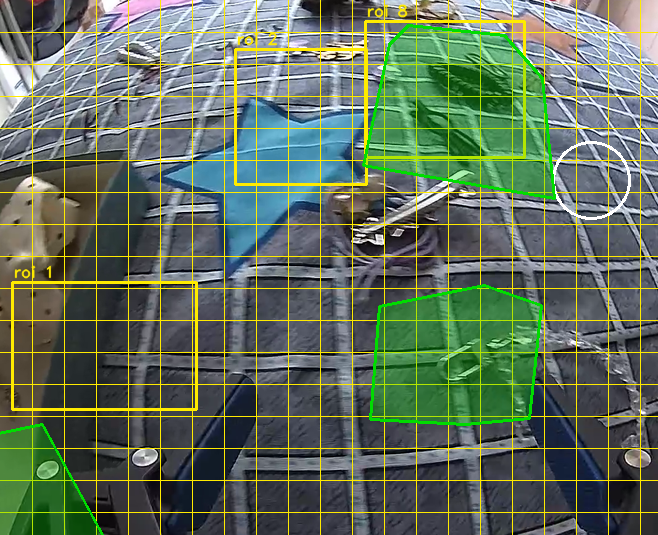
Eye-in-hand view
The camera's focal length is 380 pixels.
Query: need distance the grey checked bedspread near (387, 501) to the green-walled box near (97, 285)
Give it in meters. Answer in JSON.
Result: {"estimate_m": 0.142}
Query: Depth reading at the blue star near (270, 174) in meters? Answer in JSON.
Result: {"estimate_m": 0.194}
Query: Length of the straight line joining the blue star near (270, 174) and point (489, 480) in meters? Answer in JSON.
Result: {"estimate_m": 0.173}
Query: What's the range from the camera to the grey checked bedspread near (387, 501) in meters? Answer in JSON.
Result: {"estimate_m": 0.115}
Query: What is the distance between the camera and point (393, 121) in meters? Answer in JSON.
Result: {"estimate_m": 0.214}
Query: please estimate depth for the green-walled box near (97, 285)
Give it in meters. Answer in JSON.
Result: {"estimate_m": 0.142}
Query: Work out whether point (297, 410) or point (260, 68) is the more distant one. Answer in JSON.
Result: {"estimate": "point (260, 68)"}
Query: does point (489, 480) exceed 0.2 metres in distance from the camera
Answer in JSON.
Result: {"estimate": false}
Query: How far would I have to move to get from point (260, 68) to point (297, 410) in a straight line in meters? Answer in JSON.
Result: {"estimate_m": 0.237}
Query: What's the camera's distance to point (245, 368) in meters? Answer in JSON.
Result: {"estimate_m": 0.143}
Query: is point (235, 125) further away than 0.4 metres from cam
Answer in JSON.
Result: {"estimate": false}
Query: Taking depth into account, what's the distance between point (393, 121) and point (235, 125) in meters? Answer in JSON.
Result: {"estimate_m": 0.096}
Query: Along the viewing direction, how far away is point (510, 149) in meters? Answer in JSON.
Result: {"estimate_m": 0.203}
